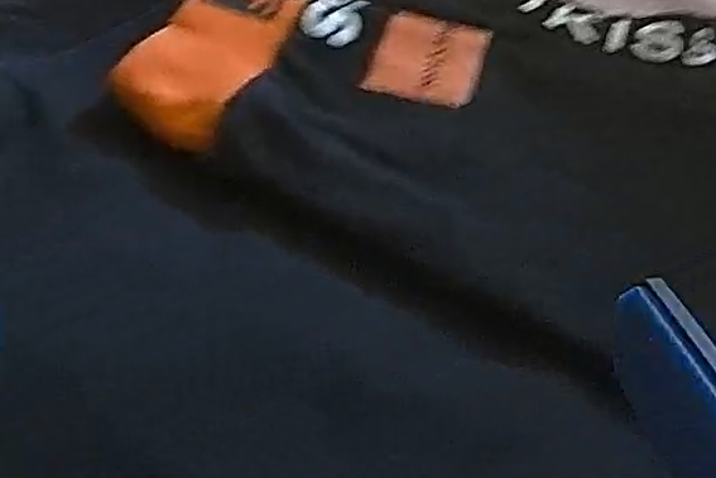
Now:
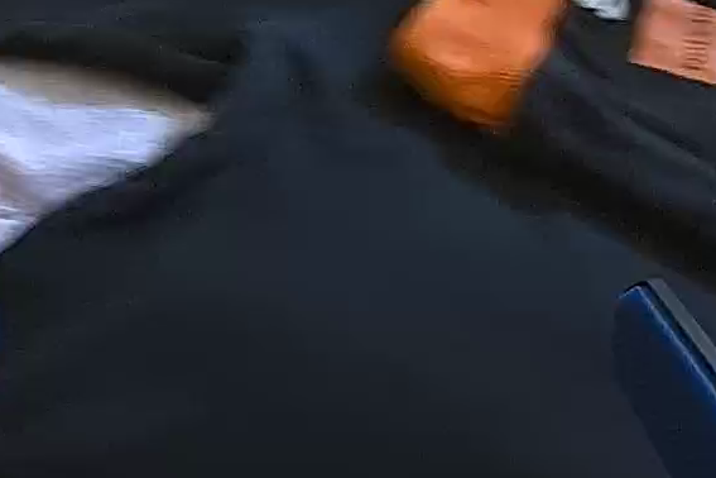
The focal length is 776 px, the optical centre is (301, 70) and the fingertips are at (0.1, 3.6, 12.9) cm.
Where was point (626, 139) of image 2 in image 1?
[328, 161]
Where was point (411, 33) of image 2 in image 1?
[127, 66]
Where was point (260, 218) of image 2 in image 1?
out of view
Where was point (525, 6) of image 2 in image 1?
[245, 35]
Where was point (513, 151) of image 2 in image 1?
[217, 174]
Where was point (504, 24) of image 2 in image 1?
[219, 53]
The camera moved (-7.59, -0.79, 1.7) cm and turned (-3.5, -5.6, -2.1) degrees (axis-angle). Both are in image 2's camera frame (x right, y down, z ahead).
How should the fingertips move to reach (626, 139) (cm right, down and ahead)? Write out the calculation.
Match in image 1: (328, 161)
Lens distortion: too large to triangulate
Estimated depth ≈ 23.6 cm
Right of the camera ≈ 10.6 cm
Down from the camera ≈ 2.2 cm
From the fingertips = (right, down, depth) - fingertips = (10.6, 2.2, 23.6) - (0.1, 3.6, 12.9) = (10.5, -1.4, 10.7) cm
Between the fingers? no
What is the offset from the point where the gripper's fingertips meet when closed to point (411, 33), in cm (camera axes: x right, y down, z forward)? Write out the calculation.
Match in image 1: (127, 66)
Lens distortion: small
Corrected for the turn = (127, 66) rotated by (3.5, 5.6, 2.1) degrees = (206, 14)
Shift in x = 206 - 411 = -205 px
Pixels from centre = 206 - 301 = -95 px
Depth = (focal length × move right - pixels from centre × move ahead) / shift = (776 × (-7.59) - (-95) × 1.7) / (-205) = (-5889.84 - (-161.5)) / (-205) = -5728.34 / (-205) = 27.9 cm
Right of the camera = (x - centre x) × depth / focal length = (411 - 301) × 27.9 / 776 = 4.0 cm
Down from the camera = (y - centre y) × depth / focal length = (33 - 70) × 27.9 / 776 = -1.3 cm
From the fingertips = (right, down, depth) - fingertips = (4.0, -1.3, 27.9) - (0.1, 3.6, 12.9) = (3.9, -4.9, 15.0) cm
Between the fingers? no
